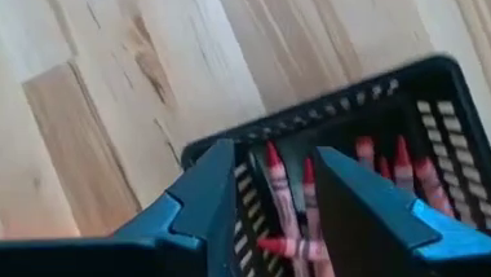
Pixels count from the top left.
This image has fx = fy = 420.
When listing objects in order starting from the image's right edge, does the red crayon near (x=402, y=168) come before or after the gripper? before
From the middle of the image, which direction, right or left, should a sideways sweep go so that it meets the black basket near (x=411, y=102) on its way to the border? right
